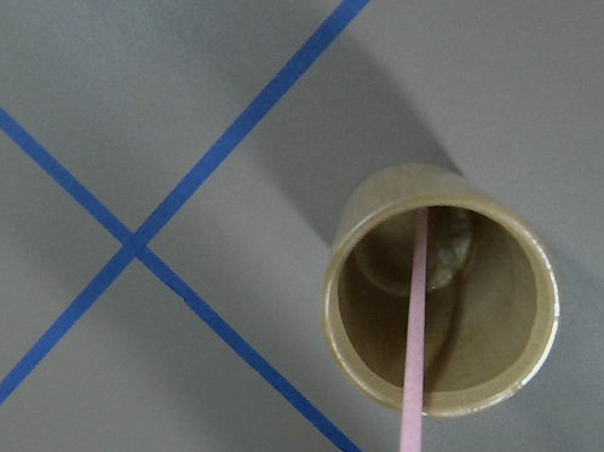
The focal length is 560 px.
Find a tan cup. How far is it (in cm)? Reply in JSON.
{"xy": [493, 319], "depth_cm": 23.3}
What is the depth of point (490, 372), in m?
0.205
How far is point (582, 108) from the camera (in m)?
0.283
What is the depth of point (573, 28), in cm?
27.3
